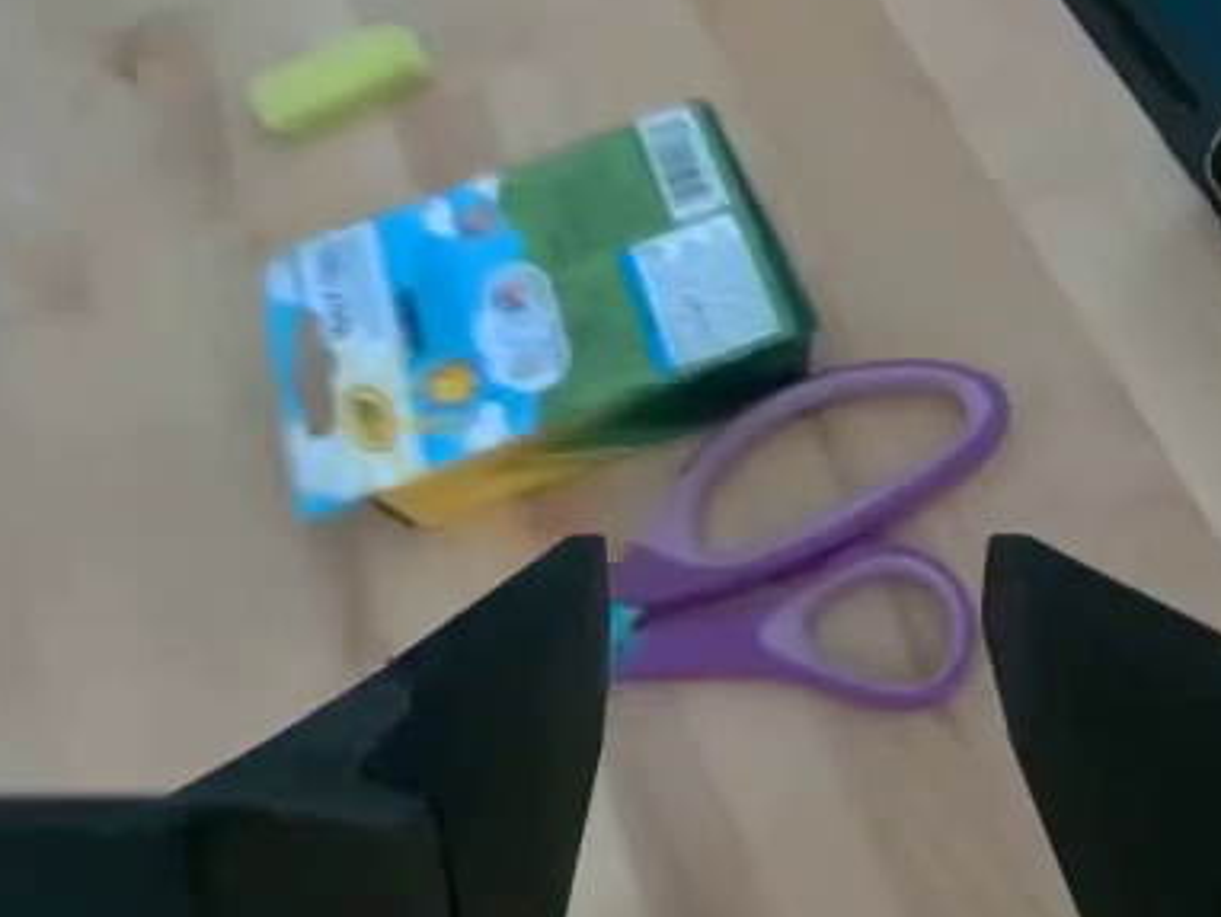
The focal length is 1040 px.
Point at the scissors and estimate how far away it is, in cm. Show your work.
Location: (717, 608)
Edges: (791, 683), (822, 375)
Size in the image = sqrt((822 - 791)^2 + (683 - 375)^2) = 310 px
Actual size ≈ 7.2 cm
Depth = focal length * actual size / size in the image = 1040 * 7.2 / 310 = 24.2 cm
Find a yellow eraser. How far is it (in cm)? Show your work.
Location: (369, 65)
Edges: (261, 118), (420, 42)
Size in the image = sqrt((420 - 261)^2 + (118 - 42)^2) = 176 px
Actual size ≈ 5.1 cm
Depth = focal length * actual size / size in the image = 1040 * 5.1 / 176 = 30.1 cm
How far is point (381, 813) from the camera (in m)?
0.06
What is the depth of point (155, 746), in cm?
23.1
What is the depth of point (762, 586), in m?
0.22
